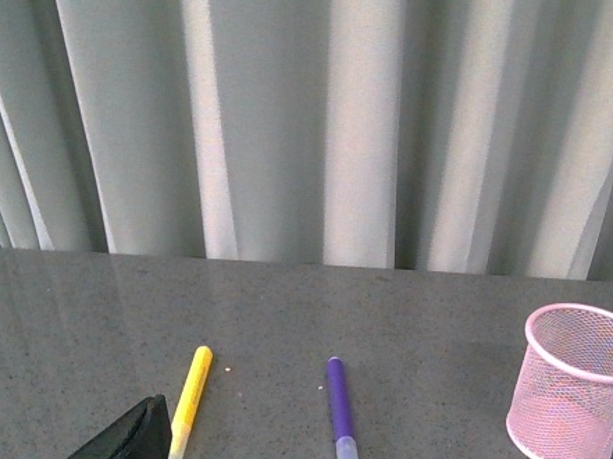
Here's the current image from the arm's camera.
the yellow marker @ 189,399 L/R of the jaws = left
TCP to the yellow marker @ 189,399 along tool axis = 26.9 centimeters
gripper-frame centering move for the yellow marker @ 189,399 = 12.6 centimeters left, 22.3 centimeters down
